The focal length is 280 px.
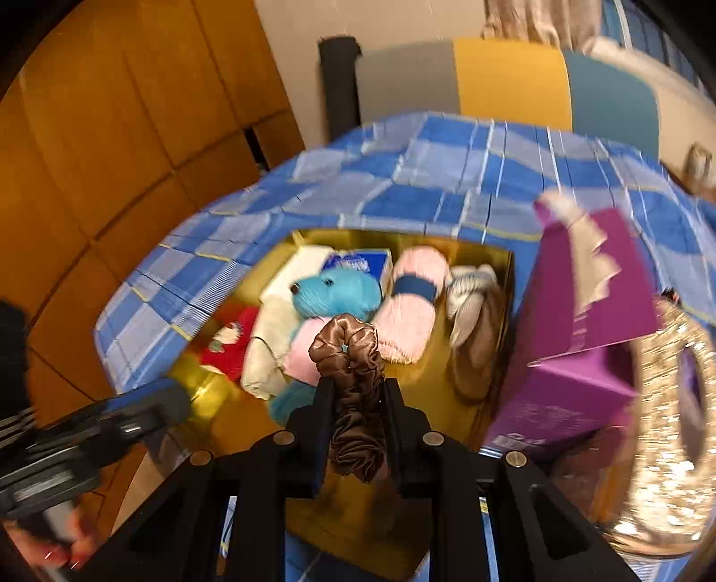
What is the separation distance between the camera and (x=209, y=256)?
49.4cm

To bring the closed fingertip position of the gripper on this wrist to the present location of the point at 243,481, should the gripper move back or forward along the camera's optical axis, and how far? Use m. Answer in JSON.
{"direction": "back", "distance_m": 0.072}

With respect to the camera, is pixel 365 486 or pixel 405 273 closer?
pixel 365 486

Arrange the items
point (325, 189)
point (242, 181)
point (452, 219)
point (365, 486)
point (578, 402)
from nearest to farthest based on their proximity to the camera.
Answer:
1. point (578, 402)
2. point (365, 486)
3. point (452, 219)
4. point (325, 189)
5. point (242, 181)

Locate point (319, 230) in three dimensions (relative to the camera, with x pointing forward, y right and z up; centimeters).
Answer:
(33.9, -4.7, 10.6)

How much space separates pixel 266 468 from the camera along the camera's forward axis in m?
0.063

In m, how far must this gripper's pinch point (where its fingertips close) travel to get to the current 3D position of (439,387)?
0.107

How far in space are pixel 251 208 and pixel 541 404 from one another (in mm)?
663

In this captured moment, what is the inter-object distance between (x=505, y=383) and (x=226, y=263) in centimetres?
46.4

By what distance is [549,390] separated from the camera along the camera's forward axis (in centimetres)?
9.0

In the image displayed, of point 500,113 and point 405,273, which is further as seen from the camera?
point 500,113

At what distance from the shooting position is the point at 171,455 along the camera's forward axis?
221 mm

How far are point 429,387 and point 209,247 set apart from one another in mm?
527

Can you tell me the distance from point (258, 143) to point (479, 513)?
1355 millimetres

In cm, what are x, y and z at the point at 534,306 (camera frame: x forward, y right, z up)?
(11.6, 8.9, 0.3)

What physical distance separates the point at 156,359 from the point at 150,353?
0.100 ft

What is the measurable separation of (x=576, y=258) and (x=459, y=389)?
0.139 m

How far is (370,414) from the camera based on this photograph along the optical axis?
0.383 feet

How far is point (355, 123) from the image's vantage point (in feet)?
3.034

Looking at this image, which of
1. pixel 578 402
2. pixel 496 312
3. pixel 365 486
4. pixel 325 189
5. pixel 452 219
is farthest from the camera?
pixel 325 189

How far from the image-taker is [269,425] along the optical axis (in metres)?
0.224

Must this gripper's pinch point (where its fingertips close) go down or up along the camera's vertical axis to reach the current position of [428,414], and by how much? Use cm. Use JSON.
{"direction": "down", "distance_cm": 4.2}

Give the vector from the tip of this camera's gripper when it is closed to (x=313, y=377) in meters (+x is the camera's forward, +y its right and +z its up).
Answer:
(0.084, -0.034, -0.014)

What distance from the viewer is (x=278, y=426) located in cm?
22.1

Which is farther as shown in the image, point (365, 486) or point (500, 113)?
point (500, 113)

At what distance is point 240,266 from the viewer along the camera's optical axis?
1.399ft

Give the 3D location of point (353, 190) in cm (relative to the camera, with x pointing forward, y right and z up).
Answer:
(49.8, -0.5, 23.9)
